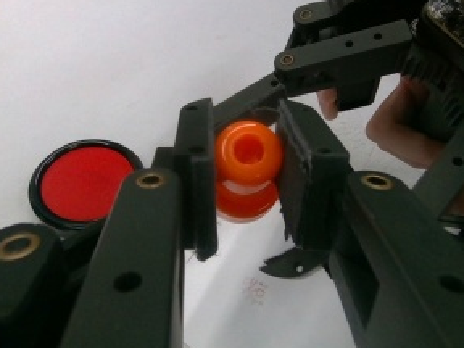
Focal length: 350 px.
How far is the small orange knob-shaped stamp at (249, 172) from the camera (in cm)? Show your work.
True size ≈ 3.1 cm
Edges: (249, 121), (249, 219)
Size in pixels = 219 - 121 = 98 px
Distance from the camera = focal length * true size / size in pixels = 350 * 3.1 / 98 = 11.1 cm
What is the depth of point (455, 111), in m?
0.124
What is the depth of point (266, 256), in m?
0.212
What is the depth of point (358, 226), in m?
0.073
